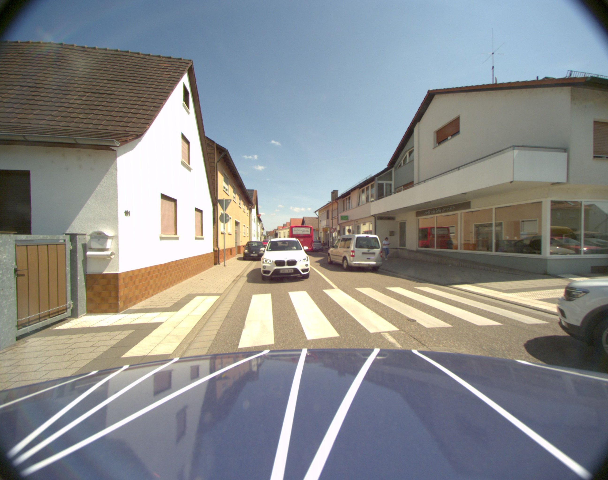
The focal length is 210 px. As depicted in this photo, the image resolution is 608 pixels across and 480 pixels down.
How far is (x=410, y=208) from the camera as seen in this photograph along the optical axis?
13.6 meters

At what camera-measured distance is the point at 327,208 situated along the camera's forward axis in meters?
33.9

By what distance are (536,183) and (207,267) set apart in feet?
44.8

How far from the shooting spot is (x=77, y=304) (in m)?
4.13

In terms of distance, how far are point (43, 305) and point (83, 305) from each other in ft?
2.14

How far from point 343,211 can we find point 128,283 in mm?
24458

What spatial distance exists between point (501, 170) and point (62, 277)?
12.6 metres

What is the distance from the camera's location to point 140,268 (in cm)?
519

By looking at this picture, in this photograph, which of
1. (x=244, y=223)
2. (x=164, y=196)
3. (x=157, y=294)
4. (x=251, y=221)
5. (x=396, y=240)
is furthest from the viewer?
(x=251, y=221)

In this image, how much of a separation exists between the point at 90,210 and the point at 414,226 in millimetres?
17200

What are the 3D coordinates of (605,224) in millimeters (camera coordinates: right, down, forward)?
(13797, -803, 9819)

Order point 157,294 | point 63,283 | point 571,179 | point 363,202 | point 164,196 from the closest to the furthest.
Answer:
point 63,283 < point 157,294 < point 164,196 < point 571,179 < point 363,202

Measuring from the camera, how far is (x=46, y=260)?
3655 mm

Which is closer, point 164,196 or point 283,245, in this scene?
point 164,196

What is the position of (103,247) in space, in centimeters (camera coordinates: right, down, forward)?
(-400, 11, 423)

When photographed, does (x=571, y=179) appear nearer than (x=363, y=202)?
Yes

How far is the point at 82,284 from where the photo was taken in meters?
4.20

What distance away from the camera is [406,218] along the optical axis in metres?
16.9

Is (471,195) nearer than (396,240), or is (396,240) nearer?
(471,195)

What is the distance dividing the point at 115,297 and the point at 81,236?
1385mm

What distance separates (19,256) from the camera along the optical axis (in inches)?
129

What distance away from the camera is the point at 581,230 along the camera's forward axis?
34.6 ft

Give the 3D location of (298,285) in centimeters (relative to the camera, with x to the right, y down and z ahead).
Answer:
(-26, 154, 768)
